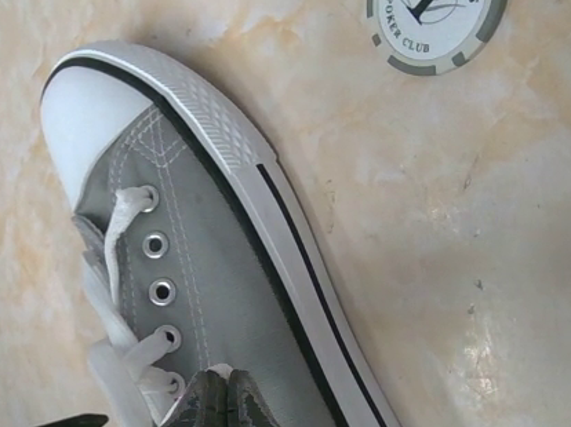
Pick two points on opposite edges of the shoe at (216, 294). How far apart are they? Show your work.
Real span ≈ 8.8 cm
Edge pixels: (90, 354), (316, 248)
Span in pixels = sqrt((316 - 90)^2 + (354 - 248)^2) = 250 px
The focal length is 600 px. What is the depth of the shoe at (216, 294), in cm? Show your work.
Distance from the camera = focal length * real span / span in pixels = 600 * 8.8 / 250 = 21.1 cm
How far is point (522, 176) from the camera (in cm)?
15.4
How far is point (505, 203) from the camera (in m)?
0.16
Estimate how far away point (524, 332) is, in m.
0.17
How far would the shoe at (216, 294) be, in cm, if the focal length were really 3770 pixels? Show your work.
Distance from the camera = focal length * real span / span in pixels = 3770 * 8.8 / 250 = 132.7 cm
